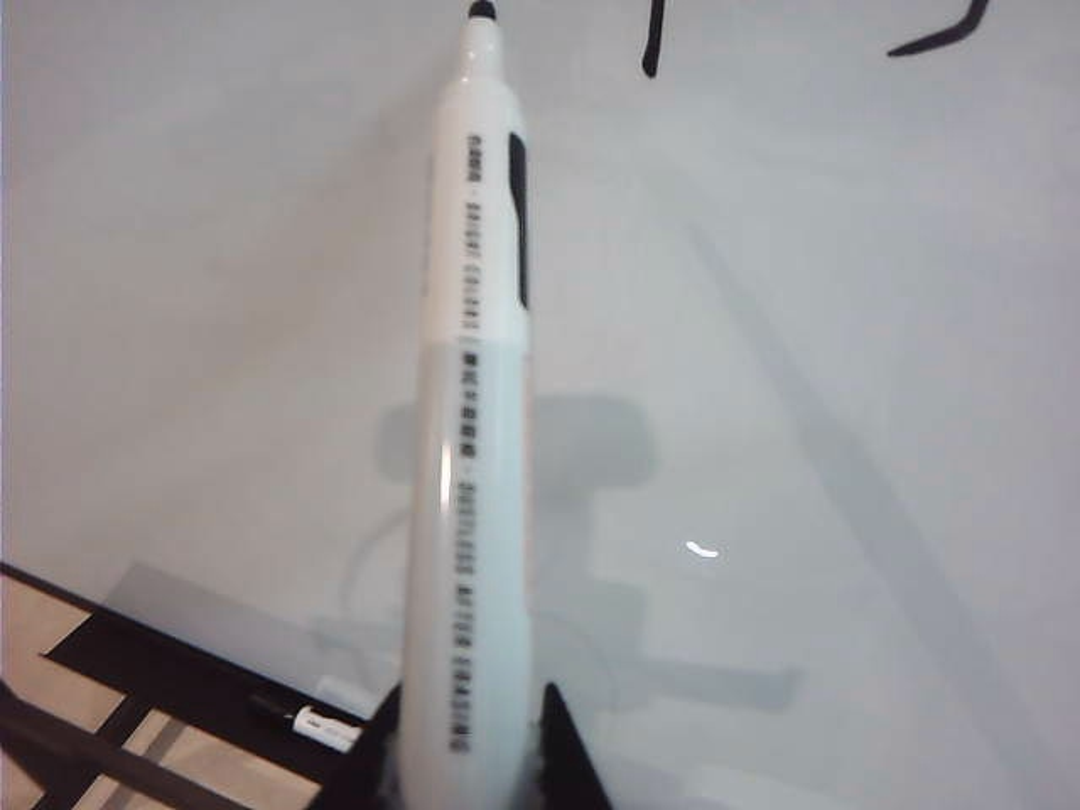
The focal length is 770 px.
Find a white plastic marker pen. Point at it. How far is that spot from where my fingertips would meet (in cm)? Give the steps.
Where the fingertips would meet: at (477, 701), depth ~ 9.6 cm
White plastic marker pen: at (463, 743), depth ~ 8.1 cm
Forward = object depth - fingertip depth = 8.1 - 9.6 = -1.5 cm
Right of the fingertips ~ 0.0 cm
Down from the fingertips ~ -0.2 cm
Distance = sqrt(forward**2 + right**2 + down**2) = sqrt((-1.5)**2 + 0.0**2 + (-0.2)**2) = 1.5 cm
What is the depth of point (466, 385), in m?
0.095
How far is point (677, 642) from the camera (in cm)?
31.9
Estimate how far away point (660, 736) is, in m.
0.315
